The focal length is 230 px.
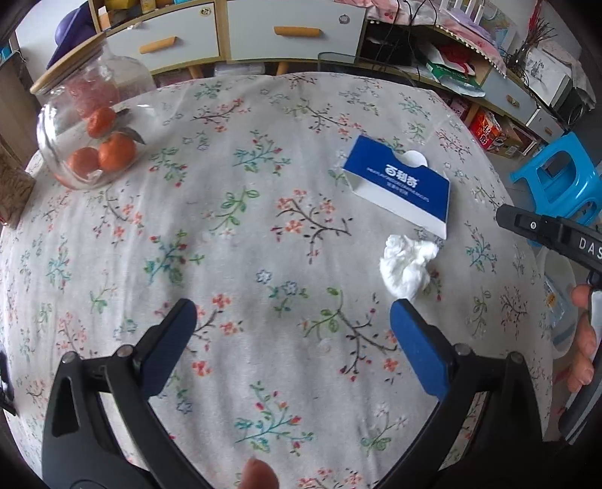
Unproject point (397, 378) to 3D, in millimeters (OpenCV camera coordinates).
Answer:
(68, 92, 117)

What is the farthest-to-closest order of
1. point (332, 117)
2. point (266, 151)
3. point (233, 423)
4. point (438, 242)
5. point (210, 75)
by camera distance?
point (210, 75)
point (332, 117)
point (266, 151)
point (438, 242)
point (233, 423)

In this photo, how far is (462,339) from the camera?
0.127 metres

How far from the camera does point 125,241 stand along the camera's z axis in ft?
0.460

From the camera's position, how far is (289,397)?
11.2cm

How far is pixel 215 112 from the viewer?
20.5cm

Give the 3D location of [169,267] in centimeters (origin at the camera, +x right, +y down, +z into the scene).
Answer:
(-8.1, 2.0, 13.7)

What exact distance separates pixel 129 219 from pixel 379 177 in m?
0.192

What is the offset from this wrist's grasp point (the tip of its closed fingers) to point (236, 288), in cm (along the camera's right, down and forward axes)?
(-3.4, -0.2, 0.8)

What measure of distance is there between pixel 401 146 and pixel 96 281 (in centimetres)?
29.5

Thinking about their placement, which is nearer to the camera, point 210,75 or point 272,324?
point 272,324

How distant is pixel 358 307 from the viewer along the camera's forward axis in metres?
0.137

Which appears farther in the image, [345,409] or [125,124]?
[125,124]

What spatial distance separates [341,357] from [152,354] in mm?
104

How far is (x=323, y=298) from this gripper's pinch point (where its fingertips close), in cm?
2.2

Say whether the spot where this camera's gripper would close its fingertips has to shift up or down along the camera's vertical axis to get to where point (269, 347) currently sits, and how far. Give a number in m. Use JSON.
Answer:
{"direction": "down", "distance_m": 0.030}

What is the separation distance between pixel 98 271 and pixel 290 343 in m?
0.150

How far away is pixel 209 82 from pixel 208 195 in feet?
0.559

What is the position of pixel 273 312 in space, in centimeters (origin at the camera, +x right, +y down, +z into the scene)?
(-1.1, 4.5, 13.4)

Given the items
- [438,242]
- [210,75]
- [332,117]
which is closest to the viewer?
[438,242]

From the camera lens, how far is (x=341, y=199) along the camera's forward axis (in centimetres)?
17.1

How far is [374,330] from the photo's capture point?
131mm

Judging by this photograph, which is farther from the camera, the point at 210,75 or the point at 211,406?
the point at 210,75

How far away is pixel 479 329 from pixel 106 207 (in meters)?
0.326

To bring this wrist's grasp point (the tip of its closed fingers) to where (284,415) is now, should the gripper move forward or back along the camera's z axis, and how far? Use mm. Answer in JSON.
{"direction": "back", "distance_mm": 24}

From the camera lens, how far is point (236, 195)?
16.6cm

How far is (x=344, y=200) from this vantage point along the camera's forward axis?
6.72 inches
